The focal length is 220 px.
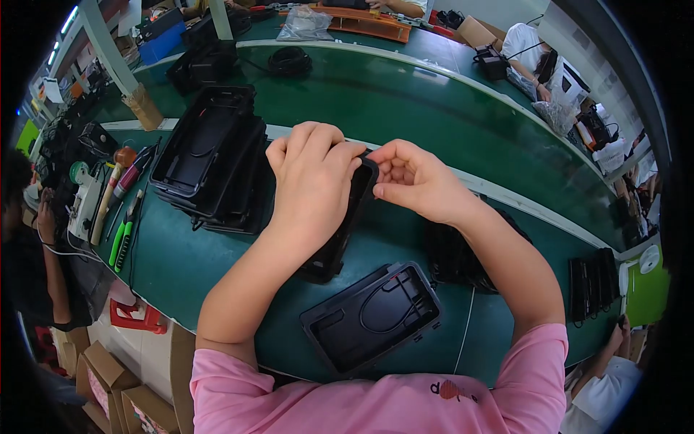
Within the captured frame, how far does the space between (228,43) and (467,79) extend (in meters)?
0.788

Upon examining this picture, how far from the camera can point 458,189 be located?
0.687 ft

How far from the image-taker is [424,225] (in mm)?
348

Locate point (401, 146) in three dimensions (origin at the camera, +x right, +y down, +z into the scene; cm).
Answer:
(6.7, -7.7, 22.6)

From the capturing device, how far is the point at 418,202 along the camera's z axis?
0.215 metres

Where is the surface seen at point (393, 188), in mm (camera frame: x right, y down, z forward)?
(58, -32, 231)

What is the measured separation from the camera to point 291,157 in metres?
0.199

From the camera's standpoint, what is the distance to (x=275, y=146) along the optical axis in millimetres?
205

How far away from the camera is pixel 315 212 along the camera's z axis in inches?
7.38

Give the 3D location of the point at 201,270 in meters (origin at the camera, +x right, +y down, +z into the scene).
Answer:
(-0.260, 0.100, 0.350)

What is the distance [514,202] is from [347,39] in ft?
2.383

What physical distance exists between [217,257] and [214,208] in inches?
5.86

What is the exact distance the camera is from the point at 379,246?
0.359 m

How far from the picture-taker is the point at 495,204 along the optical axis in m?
0.391

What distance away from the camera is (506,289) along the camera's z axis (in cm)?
22.3
